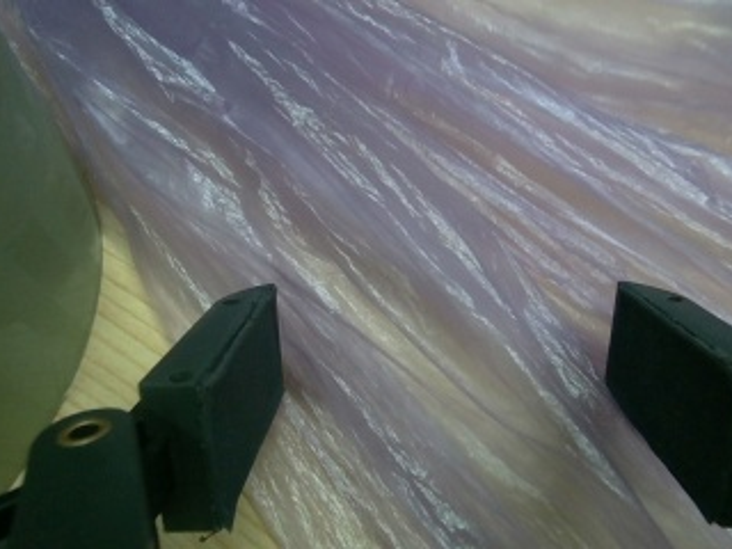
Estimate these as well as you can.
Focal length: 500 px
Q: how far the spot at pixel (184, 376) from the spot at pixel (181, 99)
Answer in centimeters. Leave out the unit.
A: 10
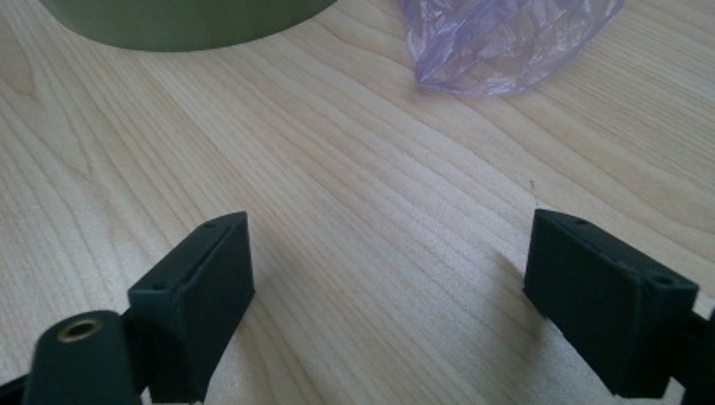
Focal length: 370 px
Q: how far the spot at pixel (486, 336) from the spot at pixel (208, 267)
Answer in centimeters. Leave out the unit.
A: 7
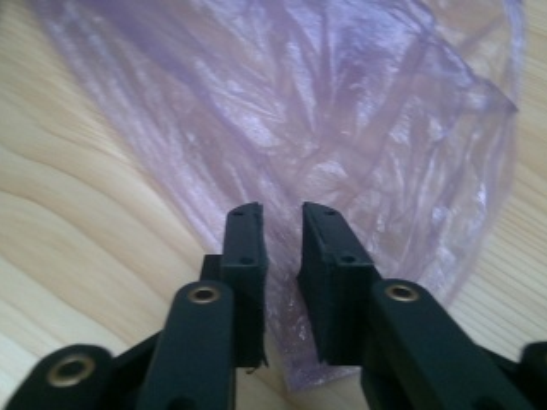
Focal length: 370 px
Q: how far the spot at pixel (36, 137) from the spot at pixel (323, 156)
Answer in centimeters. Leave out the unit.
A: 10
